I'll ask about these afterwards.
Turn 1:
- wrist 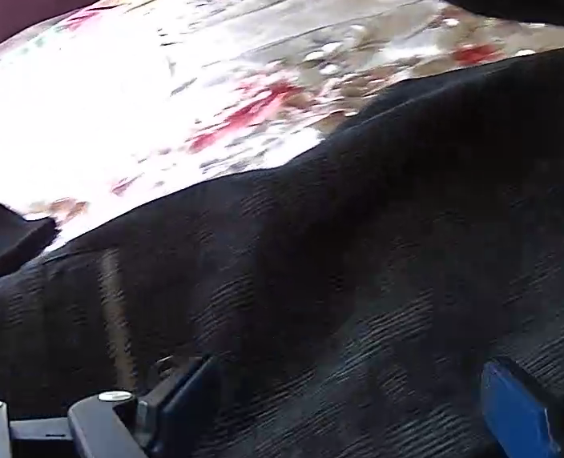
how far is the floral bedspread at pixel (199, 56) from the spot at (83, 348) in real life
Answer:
approx 42.2 centimetres
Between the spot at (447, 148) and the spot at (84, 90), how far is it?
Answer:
I'd say 54.8 centimetres.
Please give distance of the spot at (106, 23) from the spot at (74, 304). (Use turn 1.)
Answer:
Straight line: 85.9 centimetres.
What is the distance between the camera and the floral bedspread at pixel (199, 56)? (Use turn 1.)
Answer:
The depth is 57.4 centimetres.
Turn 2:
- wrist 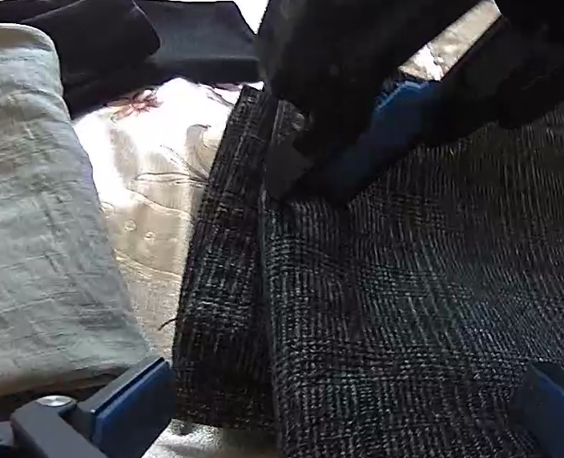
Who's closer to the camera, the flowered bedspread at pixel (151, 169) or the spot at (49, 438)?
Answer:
It's the spot at (49, 438).
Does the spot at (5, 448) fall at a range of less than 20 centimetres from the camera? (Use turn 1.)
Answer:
Yep
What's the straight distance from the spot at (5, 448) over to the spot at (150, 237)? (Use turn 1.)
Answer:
15.3 centimetres or so.
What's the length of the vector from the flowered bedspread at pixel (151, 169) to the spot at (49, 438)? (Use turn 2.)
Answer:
20.1 centimetres
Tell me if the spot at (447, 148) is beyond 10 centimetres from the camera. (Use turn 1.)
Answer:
Yep
